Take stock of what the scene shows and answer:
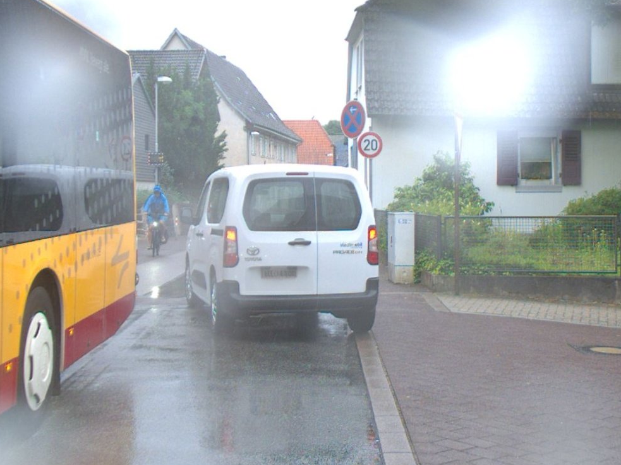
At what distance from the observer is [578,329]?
40.0ft

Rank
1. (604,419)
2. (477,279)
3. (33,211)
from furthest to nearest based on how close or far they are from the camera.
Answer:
(477,279)
(604,419)
(33,211)

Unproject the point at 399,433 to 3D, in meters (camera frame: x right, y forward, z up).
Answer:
(0.91, 10.48, -1.97)

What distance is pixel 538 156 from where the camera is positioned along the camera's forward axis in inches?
979

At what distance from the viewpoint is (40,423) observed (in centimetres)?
649

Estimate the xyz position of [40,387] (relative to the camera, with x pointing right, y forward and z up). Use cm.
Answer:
(-170, 650, -93)

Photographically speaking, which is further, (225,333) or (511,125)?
(511,125)

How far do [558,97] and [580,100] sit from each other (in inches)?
21.1

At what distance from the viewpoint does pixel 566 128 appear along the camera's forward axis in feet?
80.6

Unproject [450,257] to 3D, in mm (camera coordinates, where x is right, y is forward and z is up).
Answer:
(2098, 15307, -362)

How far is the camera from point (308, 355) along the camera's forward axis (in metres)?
10.4

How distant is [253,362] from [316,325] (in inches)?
30.0

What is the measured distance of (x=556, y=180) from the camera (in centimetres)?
2474

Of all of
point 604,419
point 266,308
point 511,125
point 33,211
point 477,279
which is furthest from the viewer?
point 511,125

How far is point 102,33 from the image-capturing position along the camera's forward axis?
8375mm

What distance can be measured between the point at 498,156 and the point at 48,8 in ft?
62.8

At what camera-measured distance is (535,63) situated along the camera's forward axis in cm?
2546

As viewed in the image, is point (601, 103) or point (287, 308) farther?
point (601, 103)

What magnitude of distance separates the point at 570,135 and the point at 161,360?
16.6 metres

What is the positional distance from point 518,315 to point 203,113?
3859 cm

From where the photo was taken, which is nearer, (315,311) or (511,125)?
(315,311)

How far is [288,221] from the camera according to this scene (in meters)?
10.6

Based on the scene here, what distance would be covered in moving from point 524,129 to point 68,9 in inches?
730
